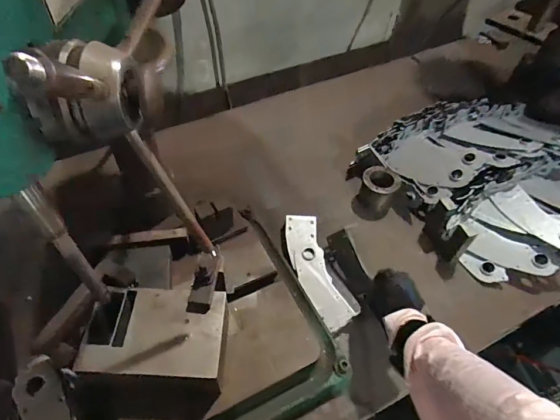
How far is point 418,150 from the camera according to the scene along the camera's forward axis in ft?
2.758

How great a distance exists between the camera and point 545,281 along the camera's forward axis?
727 mm

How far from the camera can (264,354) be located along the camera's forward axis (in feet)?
1.829

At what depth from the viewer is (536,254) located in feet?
2.300

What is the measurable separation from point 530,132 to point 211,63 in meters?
1.002

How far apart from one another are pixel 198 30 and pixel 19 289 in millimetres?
958

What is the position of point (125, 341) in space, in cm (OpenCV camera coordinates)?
(-20.4, 17.3, 47.1)

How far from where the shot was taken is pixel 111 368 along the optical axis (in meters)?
0.440

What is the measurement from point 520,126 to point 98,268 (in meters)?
0.897

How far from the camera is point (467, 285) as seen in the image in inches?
28.43

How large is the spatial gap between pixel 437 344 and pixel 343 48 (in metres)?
1.356

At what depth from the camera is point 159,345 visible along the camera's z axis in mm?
470

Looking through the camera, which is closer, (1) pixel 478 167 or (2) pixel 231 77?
(1) pixel 478 167

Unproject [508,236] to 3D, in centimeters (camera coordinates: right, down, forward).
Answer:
(42.9, 5.1, 72.9)

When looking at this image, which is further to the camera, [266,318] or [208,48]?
[208,48]

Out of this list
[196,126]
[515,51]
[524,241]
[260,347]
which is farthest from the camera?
[515,51]

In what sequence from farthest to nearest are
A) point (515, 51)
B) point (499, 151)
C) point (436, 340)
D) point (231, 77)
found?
point (231, 77) → point (515, 51) → point (499, 151) → point (436, 340)

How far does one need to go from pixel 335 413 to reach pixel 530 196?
56.3 cm

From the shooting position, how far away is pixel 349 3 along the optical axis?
141.5cm

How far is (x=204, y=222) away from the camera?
62.6 centimetres

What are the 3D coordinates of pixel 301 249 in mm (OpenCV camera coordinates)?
(39, 76, 717)

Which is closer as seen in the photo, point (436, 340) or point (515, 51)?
point (436, 340)

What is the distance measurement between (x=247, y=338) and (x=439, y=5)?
163.4 centimetres
